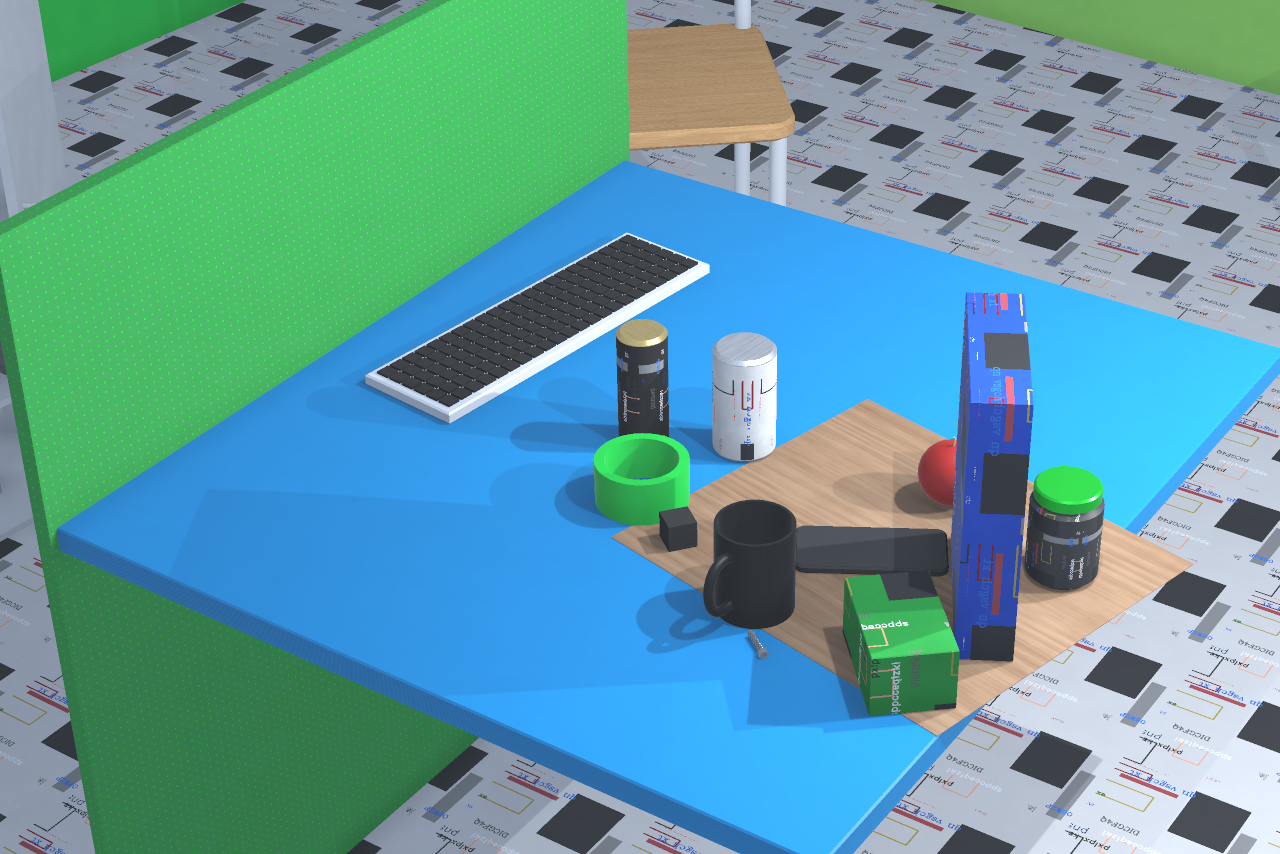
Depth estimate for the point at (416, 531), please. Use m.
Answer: 2.40m
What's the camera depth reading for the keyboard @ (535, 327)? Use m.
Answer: 2.71m
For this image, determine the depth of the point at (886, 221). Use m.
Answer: 4.48m
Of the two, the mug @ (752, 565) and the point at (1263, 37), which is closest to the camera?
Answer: the mug @ (752, 565)
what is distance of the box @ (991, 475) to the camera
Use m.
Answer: 2.10m
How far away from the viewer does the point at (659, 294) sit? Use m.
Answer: 2.78m
